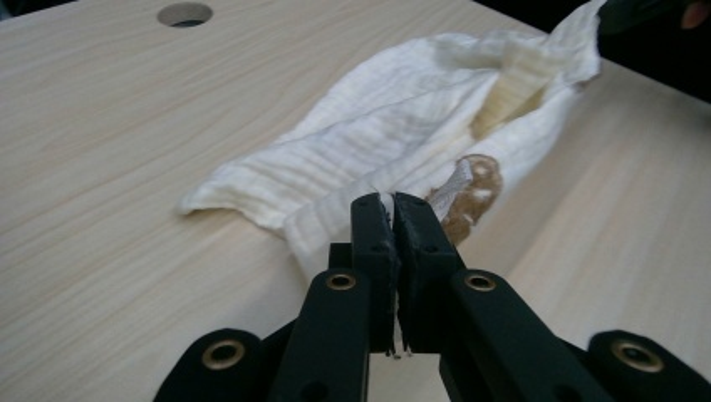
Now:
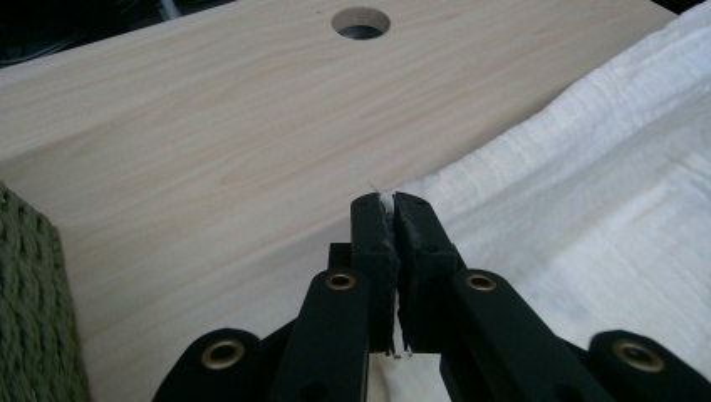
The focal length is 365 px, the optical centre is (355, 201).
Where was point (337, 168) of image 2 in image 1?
[157, 125]
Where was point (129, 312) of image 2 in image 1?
out of view
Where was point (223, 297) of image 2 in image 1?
[39, 238]
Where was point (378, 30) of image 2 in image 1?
[202, 21]
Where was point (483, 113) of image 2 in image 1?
[291, 69]
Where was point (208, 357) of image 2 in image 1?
on the gripper
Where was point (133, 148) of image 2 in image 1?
out of view
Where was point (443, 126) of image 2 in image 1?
[255, 83]
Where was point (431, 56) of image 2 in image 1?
[248, 33]
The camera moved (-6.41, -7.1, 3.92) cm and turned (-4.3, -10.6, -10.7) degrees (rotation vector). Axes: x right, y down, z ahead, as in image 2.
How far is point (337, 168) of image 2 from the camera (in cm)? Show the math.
Match in image 1: (157, 125)
Lens distortion: small
With the camera's turn undone = (157, 125) rotated by (4.3, 10.6, 10.7) degrees = (252, 75)
Shift in y = 75 - 168 = -93 px
Pixels from centre = 75 - 201 = -126 px
Depth = (focal length * move down - pixels from centre * move ahead) / shift = (365 * (-7.1) - (-126) * 3.92) / (-93) = (-2591.5 - (-493.92)) / (-93) = -2097.58 / (-93) = 22.6 cm
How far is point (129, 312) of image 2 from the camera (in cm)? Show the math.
Match in image 1: out of view, so can't triangulate
Depth by eye: about 17.5 cm
